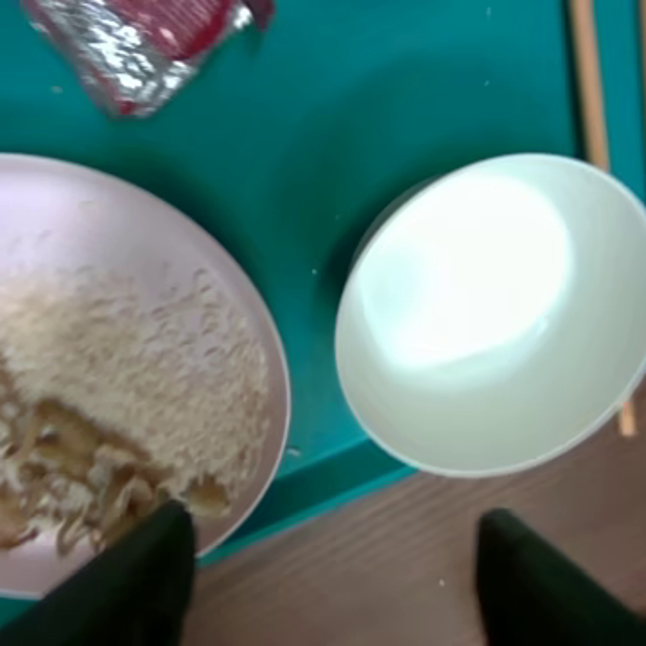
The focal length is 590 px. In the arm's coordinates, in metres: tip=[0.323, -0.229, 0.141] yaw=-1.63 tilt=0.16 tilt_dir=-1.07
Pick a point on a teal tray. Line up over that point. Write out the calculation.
Teal tray: at (345, 104)
Going straight down, the gripper lands at: (284, 277)
Offset right in the picture ≈ 0.022 m
Offset up in the picture ≈ 0.063 m
Picture right, in the arm's axes = (cos(yaw), sin(yaw)) = (cos(-1.63), sin(-1.63)) = (-0.059, -0.998)
Picture up, in the arm's axes = (-sin(yaw), cos(yaw)) = (0.998, -0.059)
Move = offset right · picture right + offset up · picture up = 0.022 · (-0.059, -0.998) + 0.063 · (0.998, -0.059) = (0.062, -0.026) m
Target = tip + move = (0.323, -0.229) + (0.062, -0.026) = (0.385, -0.255) m
Length of the move = √(0.062² + (-0.026)²) = 0.067 m
Lined up already (within 0.02 m)? 0.067 ≥ 0.02, so no
